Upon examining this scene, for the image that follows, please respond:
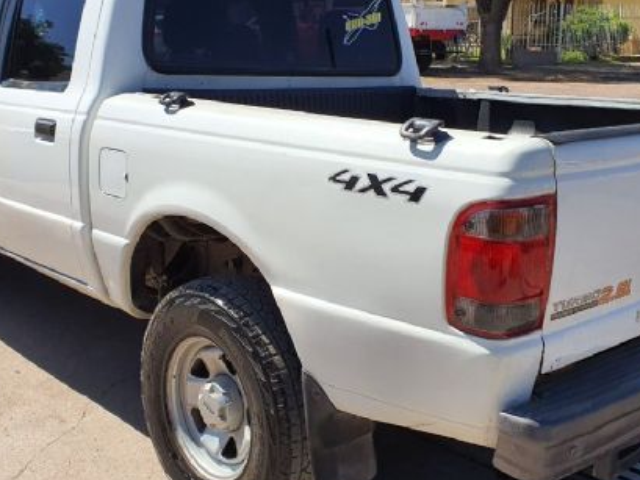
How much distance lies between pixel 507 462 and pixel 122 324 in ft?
10.9

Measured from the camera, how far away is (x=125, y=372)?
4510mm

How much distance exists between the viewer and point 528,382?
2334mm

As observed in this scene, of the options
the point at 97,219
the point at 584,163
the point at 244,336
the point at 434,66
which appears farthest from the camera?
the point at 434,66

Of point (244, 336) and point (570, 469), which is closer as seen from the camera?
point (570, 469)

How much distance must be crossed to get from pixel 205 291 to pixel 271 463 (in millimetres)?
605

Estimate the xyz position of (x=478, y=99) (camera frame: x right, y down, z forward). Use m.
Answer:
(0.79, -0.71, 4.40)

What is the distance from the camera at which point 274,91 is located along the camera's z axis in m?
4.04

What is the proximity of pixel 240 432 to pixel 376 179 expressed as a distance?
1.15 m

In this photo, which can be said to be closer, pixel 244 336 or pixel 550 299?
pixel 550 299

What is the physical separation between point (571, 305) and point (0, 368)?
3.19m

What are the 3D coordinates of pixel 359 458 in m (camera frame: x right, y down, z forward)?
(0.12, 0.69, 2.79)

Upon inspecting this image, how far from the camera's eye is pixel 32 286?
229 inches

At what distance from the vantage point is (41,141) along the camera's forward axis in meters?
3.72

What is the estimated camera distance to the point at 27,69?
4.05 m

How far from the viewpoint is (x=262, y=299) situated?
2.86 m

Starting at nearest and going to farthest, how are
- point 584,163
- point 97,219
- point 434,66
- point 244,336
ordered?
point 584,163 → point 244,336 → point 97,219 → point 434,66

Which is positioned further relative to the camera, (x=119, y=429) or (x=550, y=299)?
(x=119, y=429)

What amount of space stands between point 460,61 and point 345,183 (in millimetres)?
29836

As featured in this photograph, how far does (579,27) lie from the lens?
3255cm

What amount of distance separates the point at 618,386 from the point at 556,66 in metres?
28.9

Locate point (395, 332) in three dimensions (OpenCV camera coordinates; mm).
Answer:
(206, 252, 2420)

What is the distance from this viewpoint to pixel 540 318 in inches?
91.7
